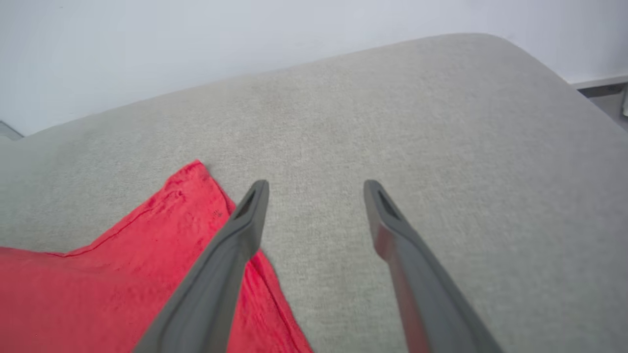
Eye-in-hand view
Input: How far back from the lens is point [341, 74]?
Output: 34.5 cm.
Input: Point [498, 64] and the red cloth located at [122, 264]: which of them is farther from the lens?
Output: Point [498, 64].
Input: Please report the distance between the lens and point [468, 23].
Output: 51.9 cm.
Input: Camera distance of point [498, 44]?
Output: 34.7 cm.
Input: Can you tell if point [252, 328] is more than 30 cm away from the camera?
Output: No.
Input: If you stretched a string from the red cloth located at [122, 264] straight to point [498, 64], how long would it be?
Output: 48.1 cm.
